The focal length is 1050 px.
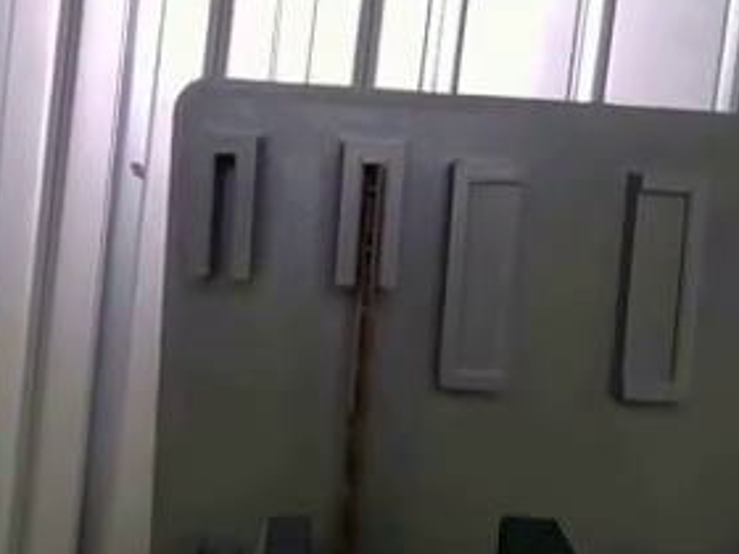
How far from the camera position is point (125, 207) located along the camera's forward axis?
0.276 metres

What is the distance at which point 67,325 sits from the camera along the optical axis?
278mm

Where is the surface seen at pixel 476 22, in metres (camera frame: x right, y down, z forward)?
(0.028, -0.067, 0.275)

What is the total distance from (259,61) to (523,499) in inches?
5.33

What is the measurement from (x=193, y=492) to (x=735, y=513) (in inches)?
5.67

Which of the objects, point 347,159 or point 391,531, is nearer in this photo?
point 347,159

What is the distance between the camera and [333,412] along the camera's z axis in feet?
0.904

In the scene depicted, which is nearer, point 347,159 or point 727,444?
point 347,159

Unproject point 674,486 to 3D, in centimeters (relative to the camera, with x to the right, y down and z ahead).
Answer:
(8.1, 5.5, 28.3)

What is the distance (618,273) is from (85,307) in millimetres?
142

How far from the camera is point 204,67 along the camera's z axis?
0.273m

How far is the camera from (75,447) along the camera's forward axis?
281 millimetres

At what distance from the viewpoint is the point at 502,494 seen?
0.921 feet

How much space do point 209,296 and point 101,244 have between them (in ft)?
0.110

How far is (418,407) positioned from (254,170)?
7.7 centimetres

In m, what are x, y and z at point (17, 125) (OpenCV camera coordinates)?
(-0.094, -0.040, 0.272)

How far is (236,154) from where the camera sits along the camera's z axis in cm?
24.8

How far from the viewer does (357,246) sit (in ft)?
0.854

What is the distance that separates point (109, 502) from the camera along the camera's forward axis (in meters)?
0.284
